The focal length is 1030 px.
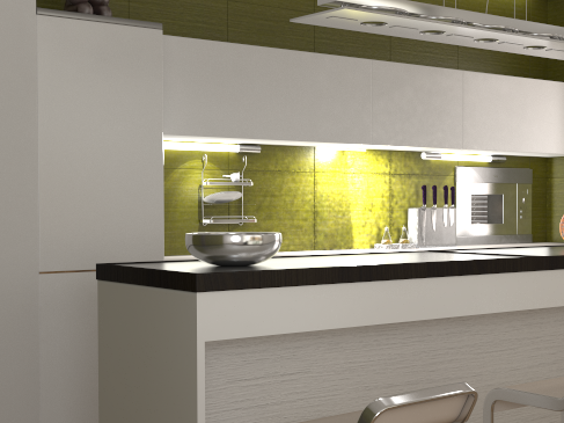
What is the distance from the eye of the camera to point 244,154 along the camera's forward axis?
5.18m

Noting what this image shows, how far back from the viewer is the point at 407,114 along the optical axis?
17.5ft

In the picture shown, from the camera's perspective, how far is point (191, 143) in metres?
4.98

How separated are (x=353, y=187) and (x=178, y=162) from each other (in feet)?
3.48

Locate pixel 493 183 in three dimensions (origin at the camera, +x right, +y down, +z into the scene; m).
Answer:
(1.29, -0.17, 6.16)

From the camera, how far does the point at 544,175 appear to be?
6437 millimetres

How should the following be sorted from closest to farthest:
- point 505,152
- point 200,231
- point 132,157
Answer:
point 132,157 → point 200,231 → point 505,152

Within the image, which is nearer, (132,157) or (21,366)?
(21,366)

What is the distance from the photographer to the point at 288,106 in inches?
194

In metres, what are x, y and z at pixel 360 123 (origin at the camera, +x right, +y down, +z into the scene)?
(0.40, -0.44, 5.16)

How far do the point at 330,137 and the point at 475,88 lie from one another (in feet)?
3.44

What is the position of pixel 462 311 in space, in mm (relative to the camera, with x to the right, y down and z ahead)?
(629, 348, 3537)

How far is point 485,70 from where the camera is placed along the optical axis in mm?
6132

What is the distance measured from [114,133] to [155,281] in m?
1.29

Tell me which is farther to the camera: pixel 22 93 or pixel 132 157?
pixel 132 157

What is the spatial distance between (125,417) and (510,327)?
1.54 metres

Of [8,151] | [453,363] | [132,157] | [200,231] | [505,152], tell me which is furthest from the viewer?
[505,152]

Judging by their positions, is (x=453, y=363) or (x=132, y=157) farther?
(x=132, y=157)

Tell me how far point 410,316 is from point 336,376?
0.33 metres

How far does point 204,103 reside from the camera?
15.3ft

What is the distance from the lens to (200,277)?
9.67 ft

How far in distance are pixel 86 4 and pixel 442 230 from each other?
238 cm

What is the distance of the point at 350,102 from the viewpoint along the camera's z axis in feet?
16.8
